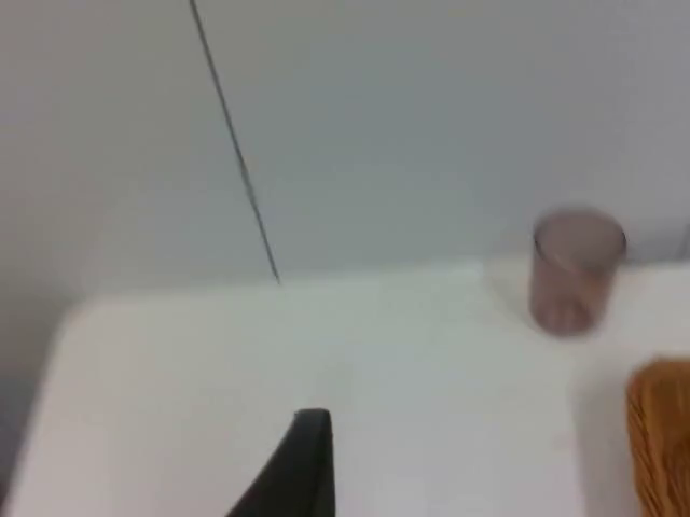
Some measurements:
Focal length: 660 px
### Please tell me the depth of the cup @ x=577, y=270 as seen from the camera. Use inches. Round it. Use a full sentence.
In camera coordinates, the cup @ x=577, y=270 has a depth of 21 inches.

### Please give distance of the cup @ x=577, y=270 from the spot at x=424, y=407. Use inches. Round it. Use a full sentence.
As the crow flies, the cup @ x=577, y=270 to the spot at x=424, y=407 is 7 inches.

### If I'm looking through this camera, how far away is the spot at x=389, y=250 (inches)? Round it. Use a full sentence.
The photo places the spot at x=389, y=250 at a depth of 25 inches.

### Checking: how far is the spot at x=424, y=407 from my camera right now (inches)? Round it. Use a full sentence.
The estimated depth of the spot at x=424, y=407 from the camera is 22 inches.

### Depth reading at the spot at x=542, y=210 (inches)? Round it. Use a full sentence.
Relative to the camera, the spot at x=542, y=210 sits at a depth of 24 inches.

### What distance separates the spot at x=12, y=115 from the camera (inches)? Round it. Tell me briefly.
The spot at x=12, y=115 is at a depth of 20 inches.

